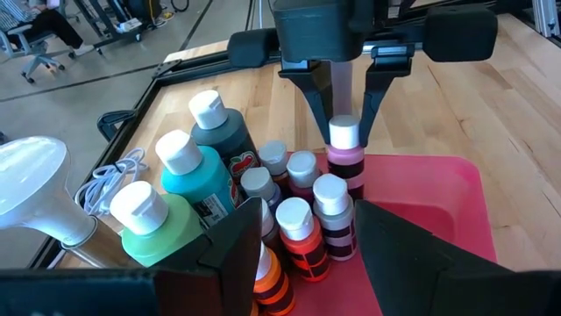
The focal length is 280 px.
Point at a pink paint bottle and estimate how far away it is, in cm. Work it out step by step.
Position in the image: (345, 152)
Opposite edges: (327, 157), (364, 157)
Apparent size = 364 - 327 = 37 px
Actual size ≈ 3.2 cm
Distance = focal length * actual size / apparent size = 280 * 3.2 / 37 = 24.2 cm
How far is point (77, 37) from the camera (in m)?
3.631
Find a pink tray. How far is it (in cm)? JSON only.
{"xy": [425, 187], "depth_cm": 28.7}
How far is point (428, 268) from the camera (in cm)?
6.1
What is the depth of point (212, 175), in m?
0.215
